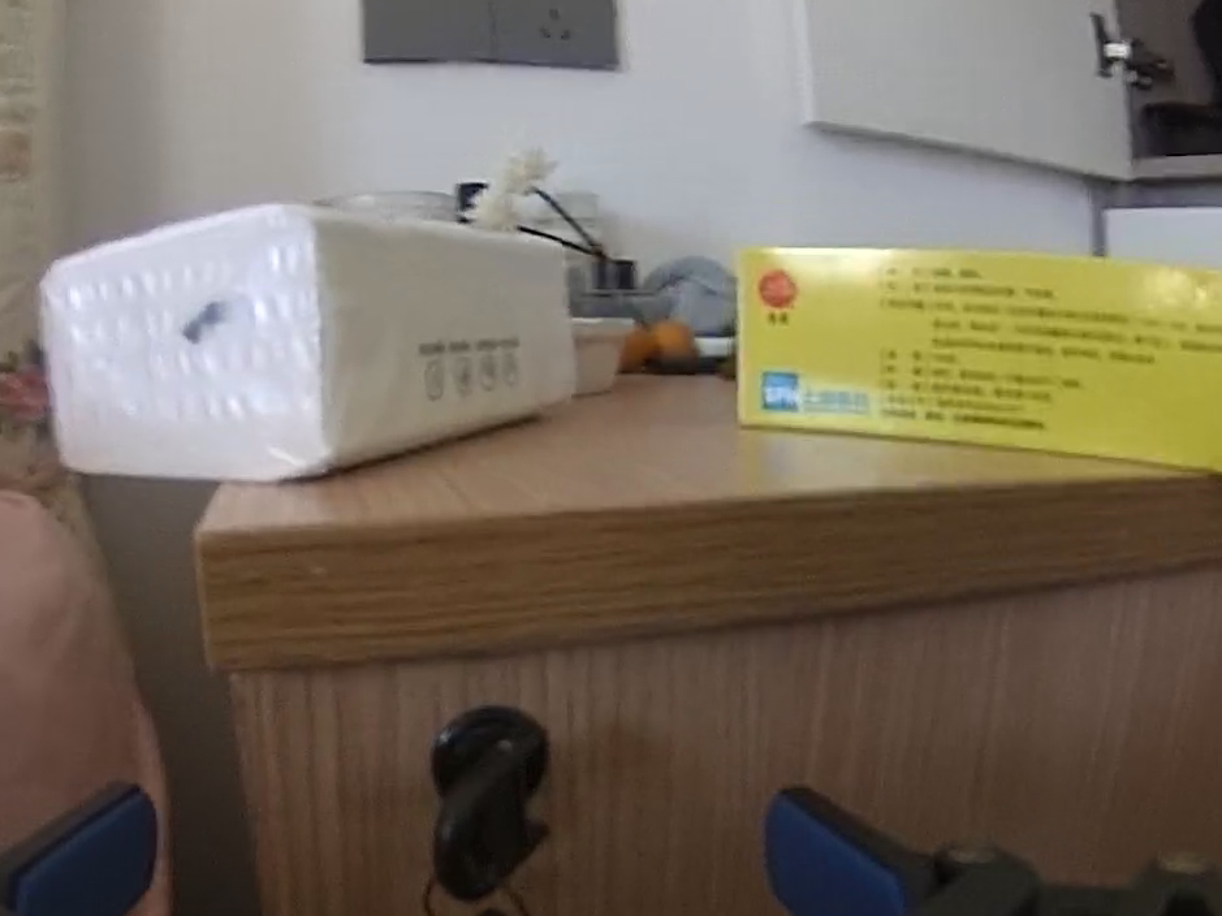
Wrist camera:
required jaw opening for the white tissue pack ... 5.5 centimetres
d(the black key at pixel [489, 786], the white tissue pack at pixel [311, 344]) ... 9.4 centimetres
which farther the black key vs the yellow box ... the yellow box
